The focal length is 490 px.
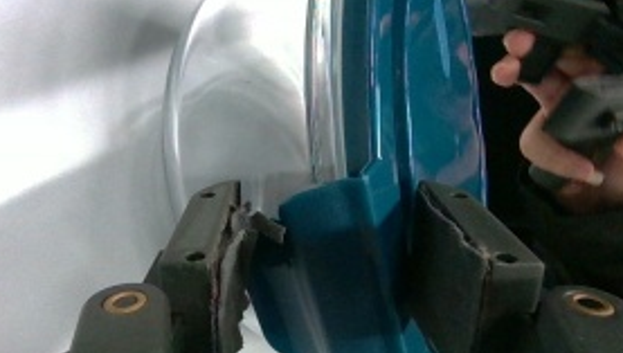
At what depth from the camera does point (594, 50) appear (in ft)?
0.858

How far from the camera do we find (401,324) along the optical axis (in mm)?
92

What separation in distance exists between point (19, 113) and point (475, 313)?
4.80 inches

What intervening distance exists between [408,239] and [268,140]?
121 mm

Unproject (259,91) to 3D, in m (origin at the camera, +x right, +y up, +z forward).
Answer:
(-0.023, 0.037, 0.216)

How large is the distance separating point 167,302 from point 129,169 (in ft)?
0.299

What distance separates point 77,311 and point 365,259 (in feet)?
0.260

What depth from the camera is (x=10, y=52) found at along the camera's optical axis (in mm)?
131

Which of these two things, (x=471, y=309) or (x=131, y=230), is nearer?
(x=471, y=309)

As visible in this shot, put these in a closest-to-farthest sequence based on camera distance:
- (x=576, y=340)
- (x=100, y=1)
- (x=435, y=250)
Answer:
(x=576, y=340) < (x=435, y=250) < (x=100, y=1)

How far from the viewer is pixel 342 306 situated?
0.300ft

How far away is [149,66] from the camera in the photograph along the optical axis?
172 millimetres

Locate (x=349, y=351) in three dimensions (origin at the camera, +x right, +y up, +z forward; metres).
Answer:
(0.007, -0.034, 0.093)

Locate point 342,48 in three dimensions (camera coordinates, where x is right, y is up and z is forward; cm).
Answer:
(0.6, 2.6, 10.1)

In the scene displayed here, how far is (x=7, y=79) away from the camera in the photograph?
128mm

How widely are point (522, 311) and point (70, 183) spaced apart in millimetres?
116

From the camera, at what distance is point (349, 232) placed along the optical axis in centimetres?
8.9

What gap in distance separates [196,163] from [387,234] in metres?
0.100

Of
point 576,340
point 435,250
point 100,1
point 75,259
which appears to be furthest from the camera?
point 100,1

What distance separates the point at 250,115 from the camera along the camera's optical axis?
20.5 centimetres

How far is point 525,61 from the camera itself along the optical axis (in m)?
0.269

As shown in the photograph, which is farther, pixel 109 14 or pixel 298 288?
pixel 109 14

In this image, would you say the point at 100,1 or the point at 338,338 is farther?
the point at 100,1
